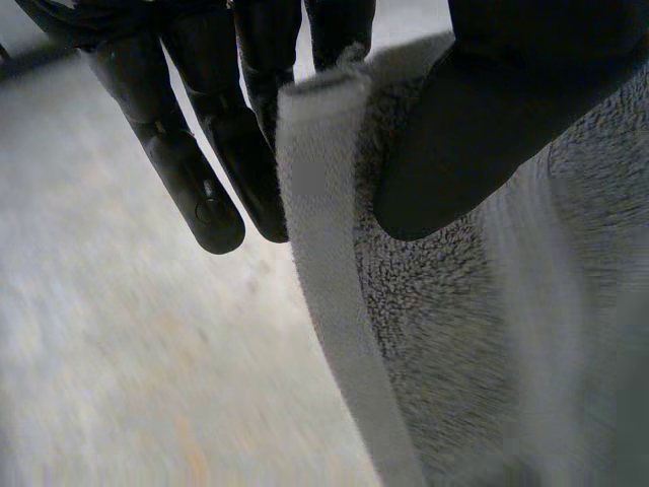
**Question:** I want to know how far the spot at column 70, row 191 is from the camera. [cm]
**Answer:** 82.0 centimetres

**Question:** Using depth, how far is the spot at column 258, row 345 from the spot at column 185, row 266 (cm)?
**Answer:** 20.4 centimetres

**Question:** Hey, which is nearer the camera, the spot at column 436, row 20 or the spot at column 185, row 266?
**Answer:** the spot at column 185, row 266

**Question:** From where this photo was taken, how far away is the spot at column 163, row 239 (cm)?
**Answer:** 71.3 centimetres

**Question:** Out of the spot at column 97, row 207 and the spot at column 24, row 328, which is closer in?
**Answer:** the spot at column 24, row 328

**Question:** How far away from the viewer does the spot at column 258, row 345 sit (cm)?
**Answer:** 57.3 centimetres

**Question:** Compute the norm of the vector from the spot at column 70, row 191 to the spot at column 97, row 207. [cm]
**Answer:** 9.6 centimetres

